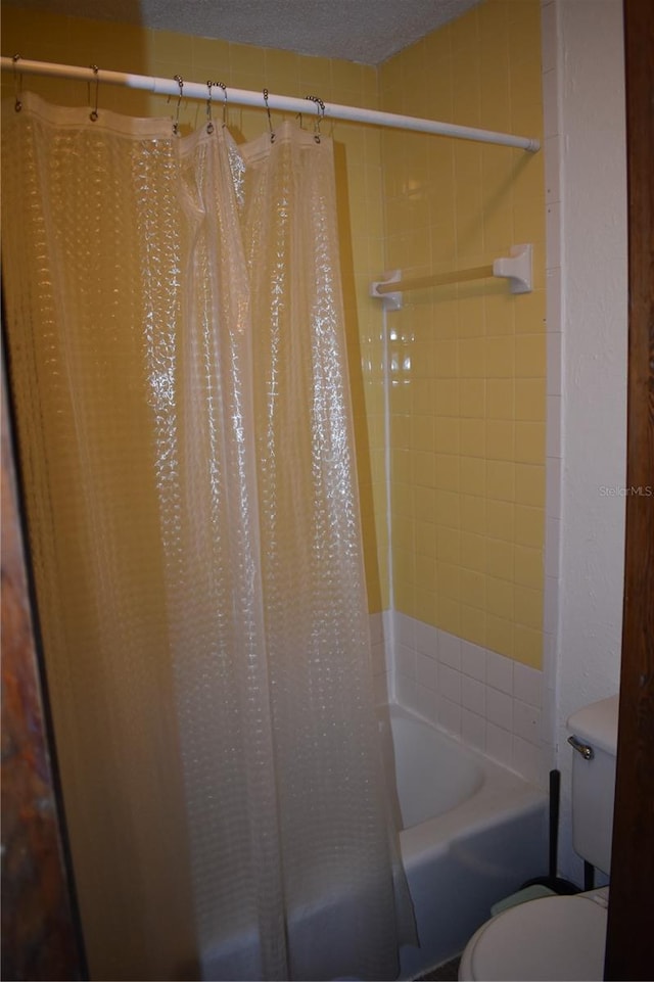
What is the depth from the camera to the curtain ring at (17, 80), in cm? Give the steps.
Edge pixels: (15, 54), (19, 112)
True size across the line of sight ≈ 10.1 cm
Size in the image = sqrt((19 - 15)^2 + (112 - 54)^2) = 58 px
Focal length ≈ 740 px
Depth = focal length * true size / size in the image = 740 * 10.1 / 58 = 128.9 cm
